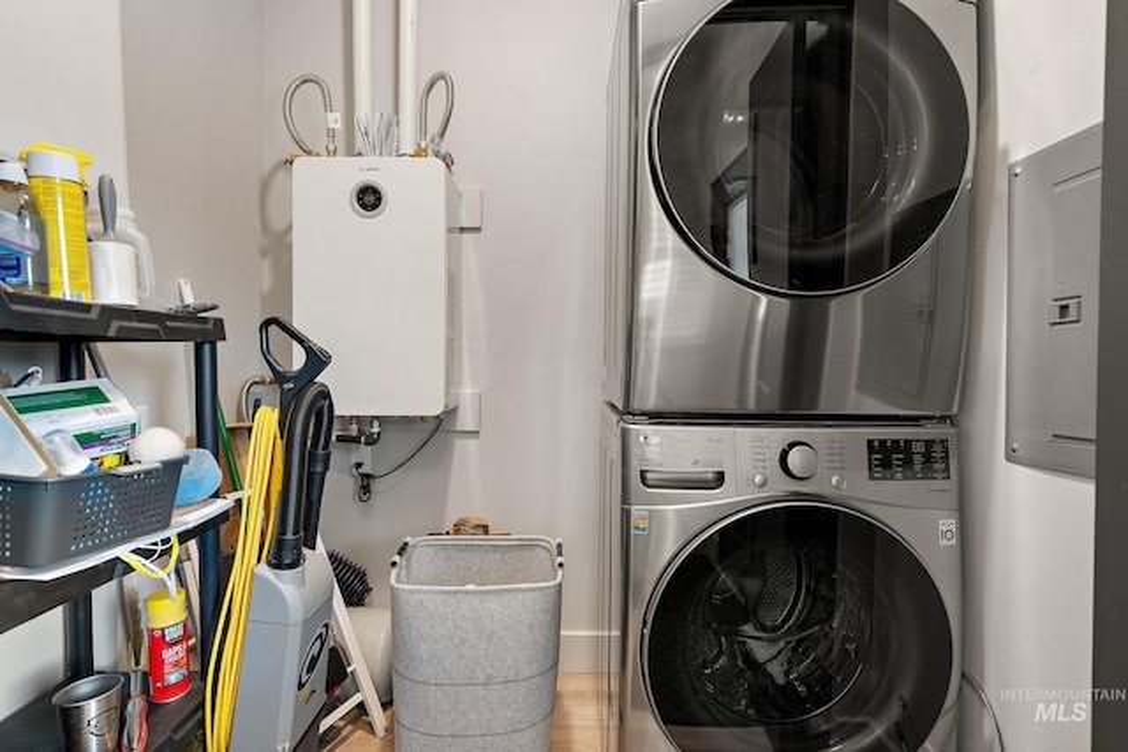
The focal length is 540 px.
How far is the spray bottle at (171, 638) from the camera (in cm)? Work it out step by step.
Endpoints: (165, 589), (169, 703)
Real span ≈ 19.8 cm
Span in the image = sqrt((169 - 165)^2 + (703 - 589)^2) = 114 px
Distance from the camera = focal length * real span / span in the image = 540 * 19.8 / 114 = 93.8 cm
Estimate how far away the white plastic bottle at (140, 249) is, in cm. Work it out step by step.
Endpoints: (127, 207), (135, 304)
Real span ≈ 15.5 cm
Span in the image = sqrt((135 - 127)^2 + (304 - 207)^2) = 97 px
Distance from the camera = focal length * real span / span in the image = 540 * 15.5 / 97 = 86.3 cm
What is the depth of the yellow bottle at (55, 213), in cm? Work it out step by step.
Endpoints: (54, 146), (56, 297)
Real span ≈ 19.7 cm
Span in the image = sqrt((56 - 54)^2 + (297 - 146)^2) = 151 px
Distance from the camera = focal length * real span / span in the image = 540 * 19.7 / 151 = 70.5 cm
